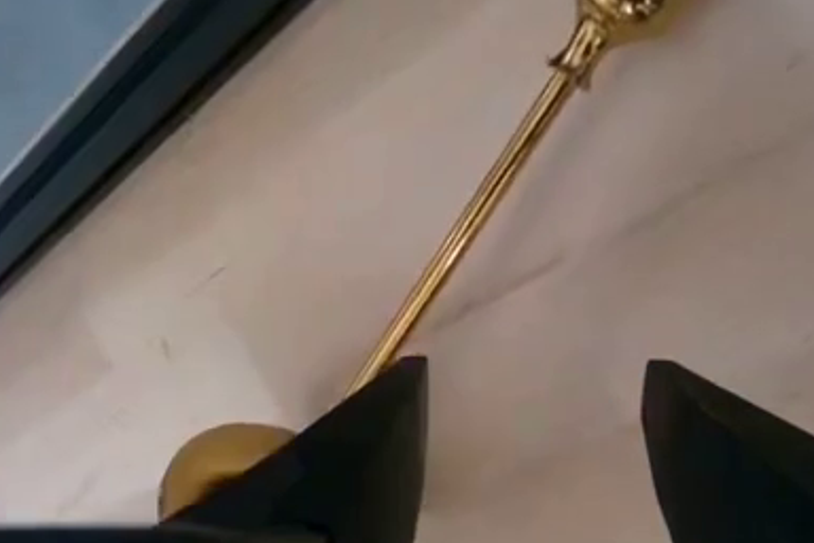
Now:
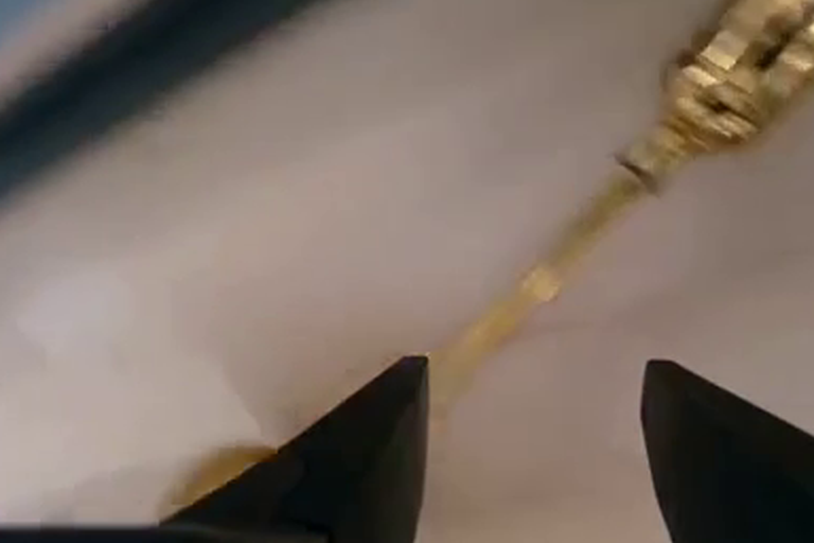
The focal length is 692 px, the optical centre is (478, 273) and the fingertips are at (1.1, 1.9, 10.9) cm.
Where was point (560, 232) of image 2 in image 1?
[511, 152]
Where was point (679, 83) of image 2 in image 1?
out of view
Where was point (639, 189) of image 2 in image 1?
[570, 87]
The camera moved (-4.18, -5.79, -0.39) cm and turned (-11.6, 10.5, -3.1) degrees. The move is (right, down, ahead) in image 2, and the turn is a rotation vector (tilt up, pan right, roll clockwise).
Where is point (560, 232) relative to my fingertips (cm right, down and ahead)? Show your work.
Same point in image 1: (511, 152)
Lens distortion: small
Without the rotation = (511, 152) rotated by (11.6, -10.5, 3.1) degrees = (392, -3)
Shift in y = -3 - 232 = -235 px
Pixels from centre = -3 - 273 = -276 px
Depth = (focal length · move down - pixels from centre · move ahead) / shift = (692 · (-5.79) - (-276) · (-0.39)) / (-235) = (-4006.68 - 107.64) / (-235) = -4114.32 / (-235) = 17.5 cm
Right of the camera = (x - centre x) · depth / focal length = (560 - 478) · 17.5 / 692 = 2.1 cm
Down from the camera = (y - centre y) · depth / focal length = (232 - 273) · 17.5 / 692 = -1.0 cm
From the fingertips = (right, down, depth) - fingertips = (2.1, -1.0, 17.5) - (1.1, 1.9, 10.9) = (1.0, -2.9, 6.6) cm
Is that point where the fingertips would close? no
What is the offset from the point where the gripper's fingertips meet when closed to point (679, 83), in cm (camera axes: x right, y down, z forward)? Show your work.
Same point in image 1: out of view, so can't triangulate
Depth ≈ 15.1 cm
Right of the camera = (x - centre x) · depth / focal length = (679 - 478) · 15.1 / 692 = 4.4 cm
Down from the camera = (y - centre y) · depth / focal length = (83 - 273) · 15.1 / 692 = -4.1 cm
From the fingertips = (right, down, depth) - fingertips = (4.4, -4.1, 15.1) - (1.1, 1.9, 10.9) = (3.3, -6.0, 4.2) cm
Is that point where the fingertips would close? no
